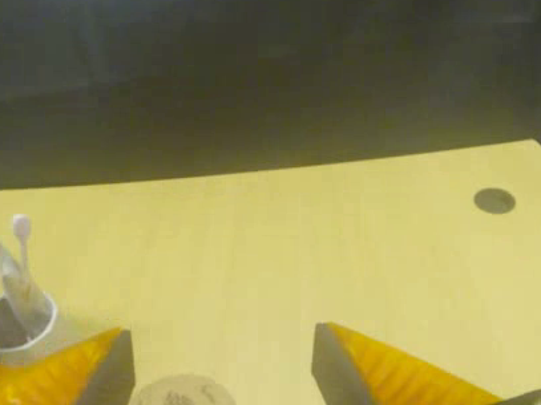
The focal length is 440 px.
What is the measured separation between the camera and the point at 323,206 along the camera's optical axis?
52.9cm

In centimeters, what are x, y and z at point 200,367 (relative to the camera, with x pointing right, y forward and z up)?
(-5.4, 32.9, -15.7)

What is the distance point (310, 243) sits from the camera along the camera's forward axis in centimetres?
46.9

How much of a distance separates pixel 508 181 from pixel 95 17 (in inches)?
24.42

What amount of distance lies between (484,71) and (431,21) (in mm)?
110

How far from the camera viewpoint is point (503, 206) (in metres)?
0.46

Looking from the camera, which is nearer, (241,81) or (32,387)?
(32,387)

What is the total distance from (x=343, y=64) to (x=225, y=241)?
0.971 feet

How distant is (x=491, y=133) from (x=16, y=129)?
0.77 meters

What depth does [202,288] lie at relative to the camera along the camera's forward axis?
1.391 feet

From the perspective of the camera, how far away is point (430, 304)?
0.36 meters

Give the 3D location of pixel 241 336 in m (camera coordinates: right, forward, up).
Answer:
(-0.023, 0.360, -0.135)

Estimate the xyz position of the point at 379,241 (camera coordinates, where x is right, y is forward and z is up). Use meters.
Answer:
(0.119, 0.454, -0.049)

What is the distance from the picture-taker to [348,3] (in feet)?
1.55

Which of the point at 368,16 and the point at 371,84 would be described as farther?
the point at 371,84

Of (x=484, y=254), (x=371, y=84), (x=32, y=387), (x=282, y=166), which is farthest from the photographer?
(x=282, y=166)

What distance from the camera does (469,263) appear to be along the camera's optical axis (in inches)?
15.64

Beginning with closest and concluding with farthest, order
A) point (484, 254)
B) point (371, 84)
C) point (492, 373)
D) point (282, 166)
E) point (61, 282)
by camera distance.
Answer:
point (492, 373), point (484, 254), point (61, 282), point (371, 84), point (282, 166)

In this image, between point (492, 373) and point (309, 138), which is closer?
point (492, 373)

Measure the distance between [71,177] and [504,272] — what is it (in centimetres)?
66.3

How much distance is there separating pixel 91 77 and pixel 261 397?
534 mm

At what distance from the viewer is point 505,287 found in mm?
360

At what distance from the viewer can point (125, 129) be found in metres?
0.61
